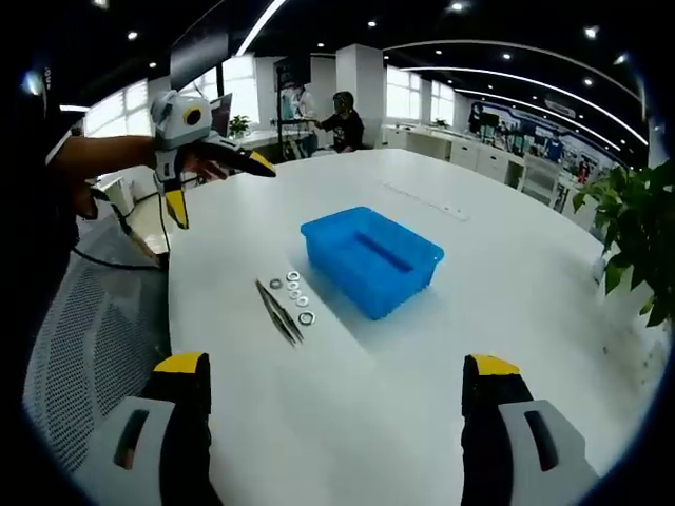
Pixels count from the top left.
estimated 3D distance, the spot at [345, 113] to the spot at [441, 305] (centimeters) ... 222
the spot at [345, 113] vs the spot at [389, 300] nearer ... spot at [389, 300]
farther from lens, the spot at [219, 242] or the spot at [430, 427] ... spot at [219, 242]
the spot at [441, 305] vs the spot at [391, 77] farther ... spot at [391, 77]
